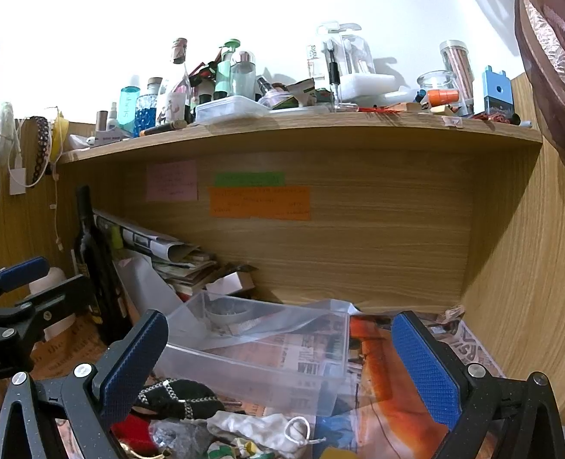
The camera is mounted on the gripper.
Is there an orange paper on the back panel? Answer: Yes, there is.
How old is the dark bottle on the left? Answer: Can't tell from the photo.
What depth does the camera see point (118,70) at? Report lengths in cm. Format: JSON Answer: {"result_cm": 55.6}
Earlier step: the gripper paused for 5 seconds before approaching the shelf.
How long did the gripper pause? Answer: The gripper paused for 5 seconds.
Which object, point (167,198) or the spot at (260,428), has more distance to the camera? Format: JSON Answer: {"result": "point (167,198)"}
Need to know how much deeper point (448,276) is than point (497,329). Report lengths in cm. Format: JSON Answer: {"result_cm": 16.6}
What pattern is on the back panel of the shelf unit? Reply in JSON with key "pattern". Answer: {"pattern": "wood grain"}
